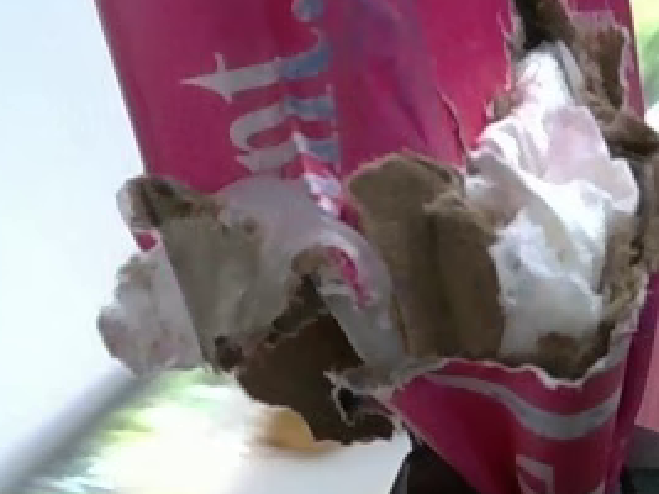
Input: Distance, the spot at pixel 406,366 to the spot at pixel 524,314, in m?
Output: Approx. 0.009 m.
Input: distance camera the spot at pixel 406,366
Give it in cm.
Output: Approx. 6.3 cm.
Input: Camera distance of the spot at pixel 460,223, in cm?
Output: Approx. 6.1 cm.
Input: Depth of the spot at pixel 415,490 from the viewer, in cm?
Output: Approx. 6.9 cm.
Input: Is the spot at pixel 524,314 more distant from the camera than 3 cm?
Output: Yep.
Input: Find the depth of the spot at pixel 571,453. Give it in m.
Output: Approx. 0.063 m.
